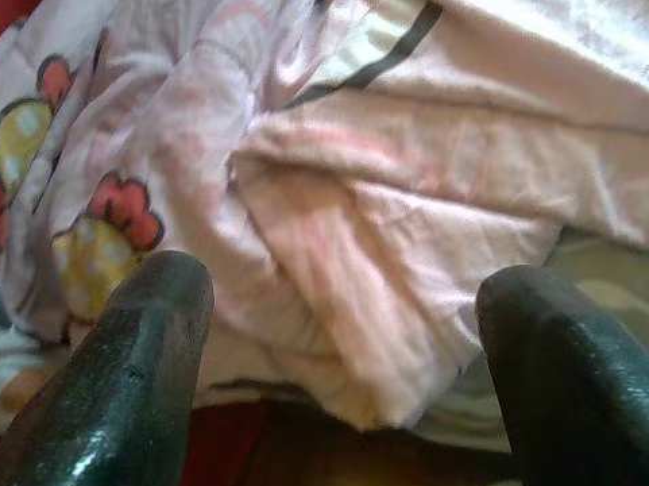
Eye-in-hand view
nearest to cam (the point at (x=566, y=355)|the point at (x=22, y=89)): the point at (x=566, y=355)
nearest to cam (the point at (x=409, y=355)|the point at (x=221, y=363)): the point at (x=409, y=355)
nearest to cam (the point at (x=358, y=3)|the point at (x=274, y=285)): the point at (x=274, y=285)
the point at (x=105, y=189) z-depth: 31.5 centimetres
